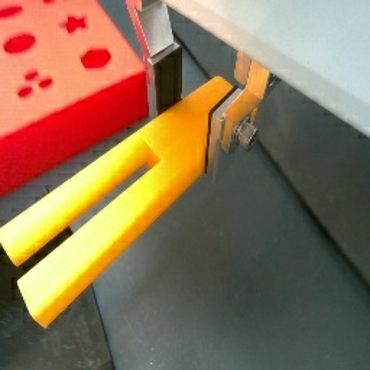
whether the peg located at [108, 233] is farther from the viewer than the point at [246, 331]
no

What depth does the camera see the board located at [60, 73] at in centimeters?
23.8 centimeters

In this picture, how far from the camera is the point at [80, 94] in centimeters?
22.3 centimeters

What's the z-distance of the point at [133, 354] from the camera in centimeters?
16.9 centimeters

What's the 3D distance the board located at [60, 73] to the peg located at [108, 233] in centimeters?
19.8 centimeters

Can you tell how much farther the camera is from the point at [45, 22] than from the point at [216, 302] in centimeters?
9.7 centimeters

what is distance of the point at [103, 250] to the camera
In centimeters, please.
9.9 centimeters

